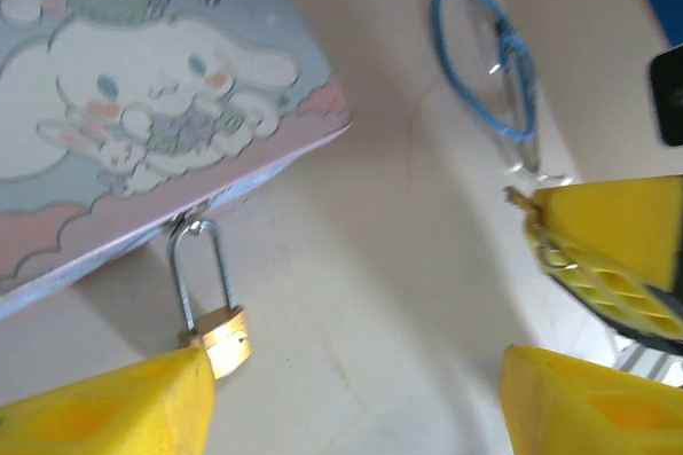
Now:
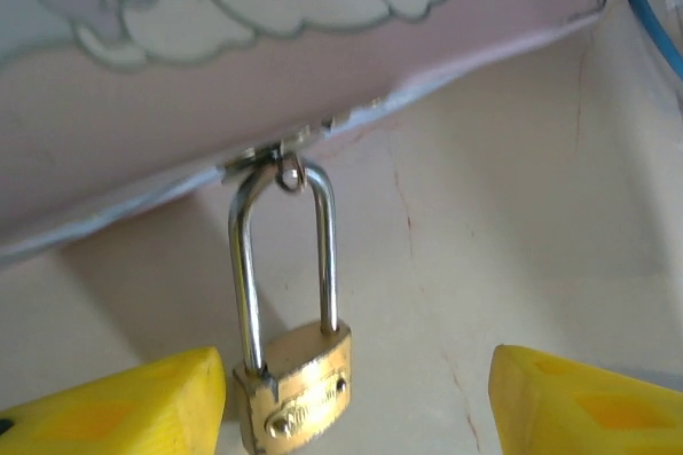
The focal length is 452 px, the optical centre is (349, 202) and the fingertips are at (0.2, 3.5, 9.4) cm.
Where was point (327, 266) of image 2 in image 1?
[223, 272]
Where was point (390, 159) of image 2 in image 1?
[266, 212]
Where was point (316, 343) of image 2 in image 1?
[224, 316]
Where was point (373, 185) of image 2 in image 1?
[256, 229]
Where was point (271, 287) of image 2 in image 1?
[197, 291]
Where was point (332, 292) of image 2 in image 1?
[229, 286]
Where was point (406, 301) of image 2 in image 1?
[286, 297]
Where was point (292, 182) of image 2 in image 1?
[195, 229]
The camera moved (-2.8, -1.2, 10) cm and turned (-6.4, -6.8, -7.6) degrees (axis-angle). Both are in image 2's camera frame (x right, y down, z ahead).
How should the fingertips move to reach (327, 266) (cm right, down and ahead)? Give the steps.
In image 1: (223, 272)
Lens distortion: small
Corrected for the turn = (223, 272) rotated by (6.4, 6.8, 7.6) degrees = (275, 207)
Parallax in y = 207 - 266 = -59 px
Pixels from centre = 207 - 202 = 5 px
Depth = (focal length * move down - pixels from centre * move ahead) / parallax = (452 * (-1.2) - 5 * 10) / (-59) = (-542.4 - 50) / (-59) = -592.4 / (-59) = 10.0 cm
Right of the camera = (x - centre x) * depth / focal length = (327 - 349) * 10.0 / 452 = -0.5 cm
Down from the camera = (y - centre y) * depth / focal length = (266 - 202) * 10.0 / 452 = 1.4 cm
Offset = (right, down, depth) - fingertips = (-0.5, 1.4, 10.0) - (0.2, 3.5, 9.4) = (-0.7, -2.1, 0.6) cm
Between the fingers? maybe
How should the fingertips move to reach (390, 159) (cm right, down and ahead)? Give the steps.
In image 1: (266, 212)
Lens distortion: small
Corrected for the turn = (266, 212) rotated by (6.4, 6.8, 7.6) degrees = (323, 154)
Parallax in x = 323 - 390 = -67 px
Pixels from centre = 323 - 349 = -26 px
Depth = (focal length * move right - pixels from centre * move ahead) / parallax = (452 * (-2.8) - (-26) * 10) / (-67) = (-1265.6 - (-260)) / (-67) = -1005.6 / (-67) = 15.0 cm
Right of the camera = (x - centre x) * depth / focal length = (390 - 349) * 15.0 / 452 = 1.4 cm
Down from the camera = (y - centre y) * depth / focal length = (159 - 202) * 15.0 / 452 = -1.4 cm
Offset = (right, down, depth) - fingertips = (1.4, -1.4, 15.0) - (0.2, 3.5, 9.4) = (1.2, -4.9, 5.6) cm
Between the fingers? no
